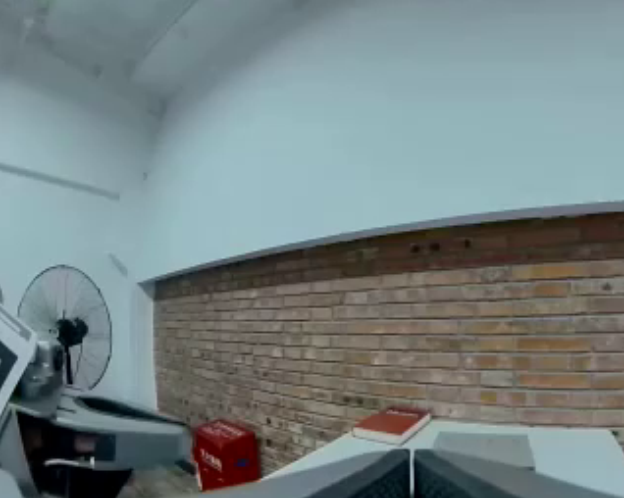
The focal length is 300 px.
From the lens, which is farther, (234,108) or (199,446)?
(234,108)

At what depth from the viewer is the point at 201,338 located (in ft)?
6.013

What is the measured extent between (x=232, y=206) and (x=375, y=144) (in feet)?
2.691

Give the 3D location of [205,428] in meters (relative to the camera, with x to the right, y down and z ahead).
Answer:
(-0.615, 0.897, 1.445)

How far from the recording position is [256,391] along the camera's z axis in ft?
4.659

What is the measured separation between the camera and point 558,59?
65.8 centimetres

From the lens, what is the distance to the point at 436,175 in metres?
0.861

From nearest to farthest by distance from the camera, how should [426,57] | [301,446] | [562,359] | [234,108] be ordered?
[562,359]
[426,57]
[301,446]
[234,108]

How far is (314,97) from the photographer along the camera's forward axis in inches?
52.40

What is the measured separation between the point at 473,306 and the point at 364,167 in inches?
24.41

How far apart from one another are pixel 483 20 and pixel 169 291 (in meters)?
2.410

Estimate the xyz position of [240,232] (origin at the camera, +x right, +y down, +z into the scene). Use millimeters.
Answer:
(-338, -80, 1478)

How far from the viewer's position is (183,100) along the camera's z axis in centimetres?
247.0

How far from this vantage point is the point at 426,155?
2.947 ft

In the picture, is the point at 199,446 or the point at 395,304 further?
the point at 199,446

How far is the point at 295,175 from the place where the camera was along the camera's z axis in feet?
4.235

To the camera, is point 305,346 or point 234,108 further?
point 234,108

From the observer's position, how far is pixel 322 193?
45.81 inches

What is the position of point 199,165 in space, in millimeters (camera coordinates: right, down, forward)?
(-713, -517, 1933)

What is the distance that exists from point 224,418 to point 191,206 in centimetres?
123.2

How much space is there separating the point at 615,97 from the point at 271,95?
59.30 inches

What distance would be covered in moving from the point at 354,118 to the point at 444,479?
1229 mm

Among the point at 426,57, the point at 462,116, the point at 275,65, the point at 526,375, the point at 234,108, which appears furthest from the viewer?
the point at 234,108
